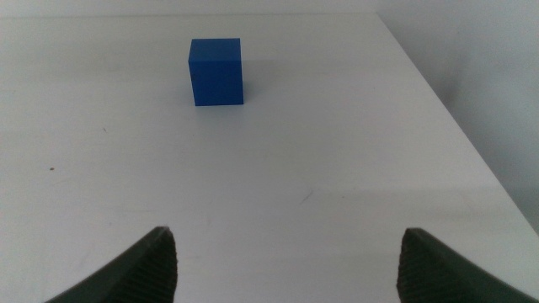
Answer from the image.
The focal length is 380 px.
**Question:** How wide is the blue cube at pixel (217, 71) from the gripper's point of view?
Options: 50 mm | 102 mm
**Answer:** 50 mm

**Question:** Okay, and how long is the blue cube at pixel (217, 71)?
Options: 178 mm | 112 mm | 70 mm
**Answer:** 70 mm

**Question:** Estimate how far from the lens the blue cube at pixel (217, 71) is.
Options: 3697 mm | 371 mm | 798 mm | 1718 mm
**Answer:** 371 mm

